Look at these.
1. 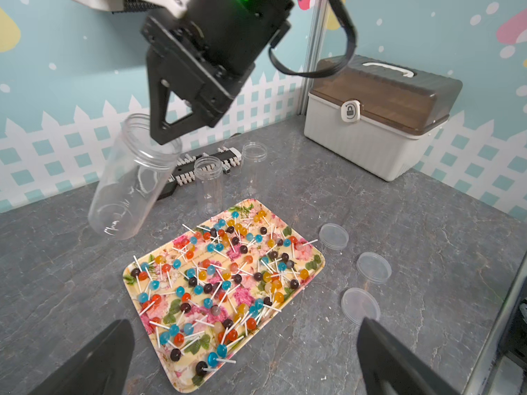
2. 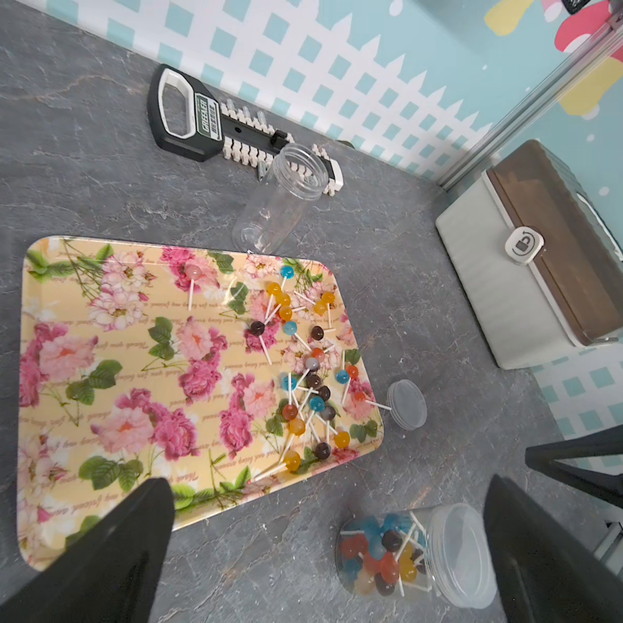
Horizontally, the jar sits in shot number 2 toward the right.
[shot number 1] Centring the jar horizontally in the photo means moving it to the right.
